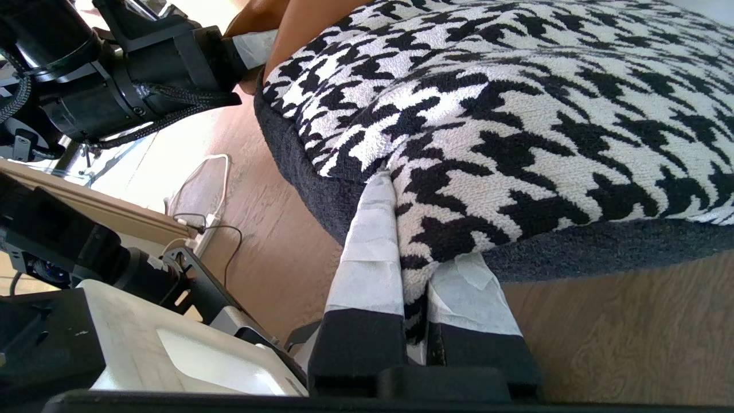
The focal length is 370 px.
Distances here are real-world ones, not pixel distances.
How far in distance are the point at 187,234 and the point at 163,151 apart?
2.736ft

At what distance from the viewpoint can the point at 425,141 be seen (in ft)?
0.401

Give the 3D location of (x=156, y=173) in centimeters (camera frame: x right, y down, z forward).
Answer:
(-115.4, -18.9, 202.6)

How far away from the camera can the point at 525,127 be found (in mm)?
111

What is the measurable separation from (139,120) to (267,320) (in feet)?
3.004

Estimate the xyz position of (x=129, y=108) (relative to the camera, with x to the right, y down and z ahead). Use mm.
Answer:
(-199, -84, 310)

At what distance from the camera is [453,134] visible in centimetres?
11.7

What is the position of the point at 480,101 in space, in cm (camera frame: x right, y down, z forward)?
(3.7, -3.5, 11.9)

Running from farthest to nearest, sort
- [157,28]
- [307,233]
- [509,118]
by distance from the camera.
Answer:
[307,233], [157,28], [509,118]

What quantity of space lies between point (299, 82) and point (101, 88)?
0.201m

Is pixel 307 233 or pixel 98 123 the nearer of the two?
pixel 98 123

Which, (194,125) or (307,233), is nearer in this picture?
(307,233)

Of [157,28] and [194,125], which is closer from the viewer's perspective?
[157,28]

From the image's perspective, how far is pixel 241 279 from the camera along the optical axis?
1277 mm

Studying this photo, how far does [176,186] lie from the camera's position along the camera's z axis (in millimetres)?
1831

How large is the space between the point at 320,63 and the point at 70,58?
21.1 cm

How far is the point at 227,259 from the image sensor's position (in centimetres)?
137.3

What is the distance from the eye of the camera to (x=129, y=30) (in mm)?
285

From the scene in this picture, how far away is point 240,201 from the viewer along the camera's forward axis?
1472 mm

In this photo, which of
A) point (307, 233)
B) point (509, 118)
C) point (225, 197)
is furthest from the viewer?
point (225, 197)

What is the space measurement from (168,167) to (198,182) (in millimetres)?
393

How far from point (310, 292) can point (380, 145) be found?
995 millimetres

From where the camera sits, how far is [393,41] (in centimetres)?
18.4
